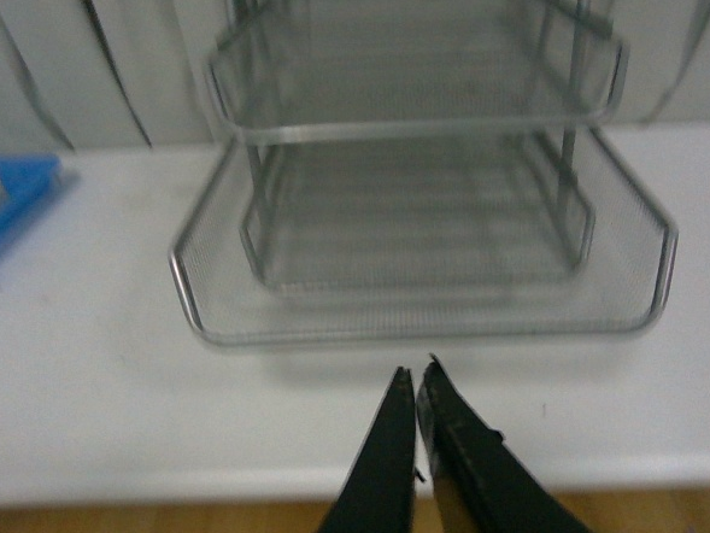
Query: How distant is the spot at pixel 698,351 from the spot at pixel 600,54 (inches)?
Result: The distance is about 9.0 in.
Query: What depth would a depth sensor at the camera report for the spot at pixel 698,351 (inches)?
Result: It's roughly 13.9 in from the lens.
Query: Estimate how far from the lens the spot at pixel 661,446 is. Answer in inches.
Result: It's 11.7 in away.
